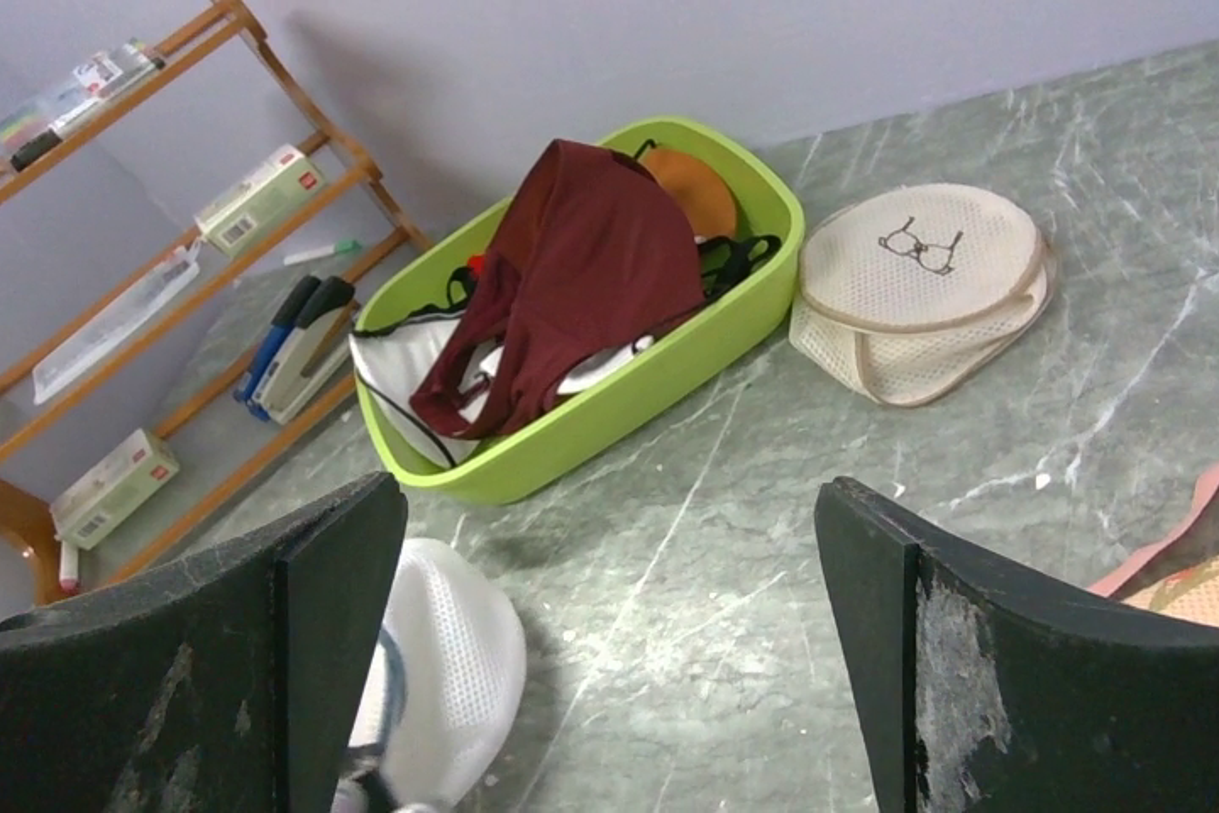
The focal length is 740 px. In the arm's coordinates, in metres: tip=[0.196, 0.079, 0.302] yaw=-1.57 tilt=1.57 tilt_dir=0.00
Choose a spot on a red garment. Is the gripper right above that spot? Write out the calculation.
Red garment: pixel (590, 280)
Going straight down, the gripper lands at: (854, 802)
Gap right in the image ≈ -0.117 m
Gap up in the image ≈ 0.343 m
Image right, in the arm's axes = (cos(yaw), sin(yaw)) = (cos(-1.57), sin(-1.57)) = (0.001, -1.000)
Image up, in the arm's axes = (-sin(yaw), cos(yaw)) = (1.000, 0.001)
Move = gap right * image right + gap up * image up = -0.117 * (0.001, -1.000) + 0.343 * (1.000, 0.001) = (0.343, 0.117) m
Target = tip + move = (0.196, 0.079) + (0.343, 0.117) = (0.539, 0.196) m
Length of the move = sqrt(0.343^2 + 0.117^2) = 0.362 m
Lined up (within 0.02 m)? 0.362 >= 0.02, so no
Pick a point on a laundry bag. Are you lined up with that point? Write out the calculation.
Laundry bag: pixel (930, 266)
Going straight down, the gripper lands at: (854, 802)
Gap right in the image ≈ 0.117 m
Gap up in the image ≈ 0.316 m
Image right, in the arm's axes = (cos(yaw), sin(yaw)) = (cos(-1.57), sin(-1.57)) = (0.001, -1.000)
Image up, in the arm's axes = (-sin(yaw), cos(yaw)) = (1.000, 0.001)
Move = gap right * image right + gap up * image up = 0.117 * (0.001, -1.000) + 0.316 * (1.000, 0.001) = (0.316, -0.117) m
Target = tip + move = (0.196, 0.079) + (0.316, -0.117) = (0.512, -0.038) m
Length of the move = sqrt(0.316^2 + (-0.117)^2) = 0.337 m
Lined up (within 0.02 m)? 0.337 >= 0.02, so no
